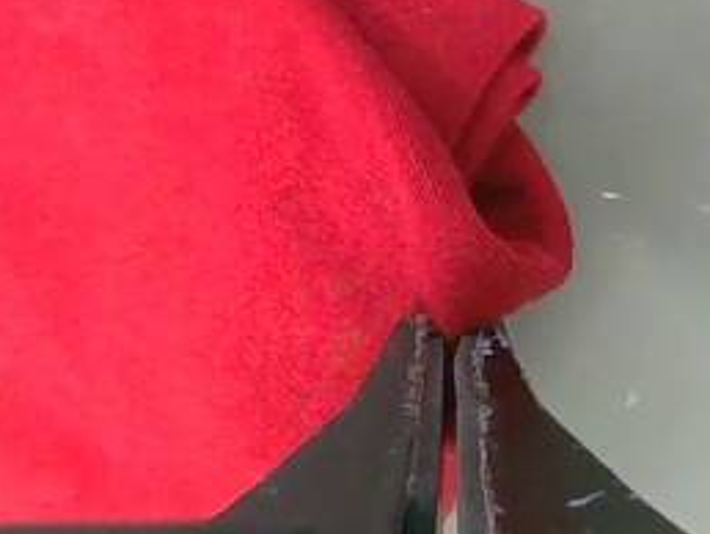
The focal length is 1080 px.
Estimate how far from the lens the surface at (507, 163) is.

6.8 in or so.

Find the distance between the surface at (438, 422) and the surface at (507, 163).

roughly 2.9 in

please estimate depth for the surface at (4, 235)

Close to 8.3 in.

Please verify whether the lens is less than 10 in from the surface at (224, 111).

Yes.

Hey, which is nearer the camera, the surface at (257, 408) or the surface at (438, 422)?

Looks like the surface at (438, 422).

